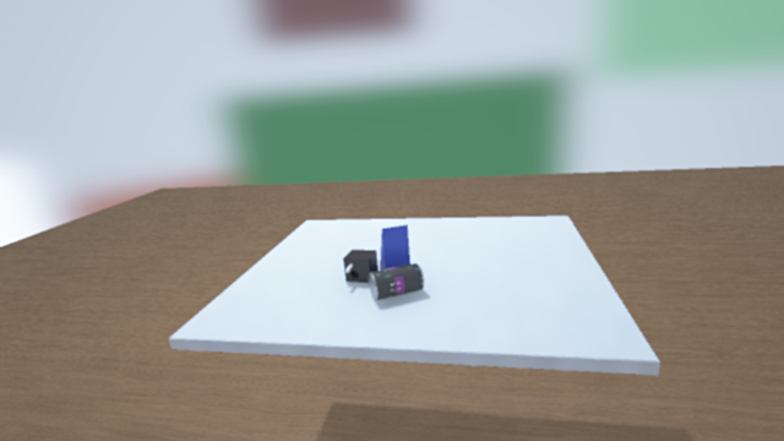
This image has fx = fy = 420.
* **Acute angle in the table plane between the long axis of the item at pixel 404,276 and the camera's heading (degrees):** 73 deg
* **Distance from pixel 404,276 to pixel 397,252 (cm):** 7.9 centimetres
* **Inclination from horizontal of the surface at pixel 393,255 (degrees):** 90 deg
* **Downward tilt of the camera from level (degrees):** 18 deg
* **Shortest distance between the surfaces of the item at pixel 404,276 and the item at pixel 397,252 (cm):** 1.1 centimetres
